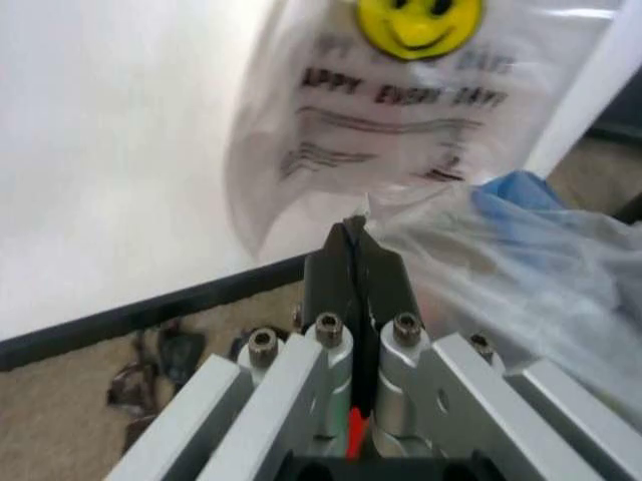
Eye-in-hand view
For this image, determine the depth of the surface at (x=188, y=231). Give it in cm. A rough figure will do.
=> 37 cm
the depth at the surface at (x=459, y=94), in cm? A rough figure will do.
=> 31 cm
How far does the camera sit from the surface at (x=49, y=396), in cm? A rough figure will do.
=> 41 cm
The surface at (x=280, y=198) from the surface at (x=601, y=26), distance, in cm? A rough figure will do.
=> 30 cm
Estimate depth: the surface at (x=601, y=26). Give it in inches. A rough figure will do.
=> 11 in
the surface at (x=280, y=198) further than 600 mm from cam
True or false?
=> false
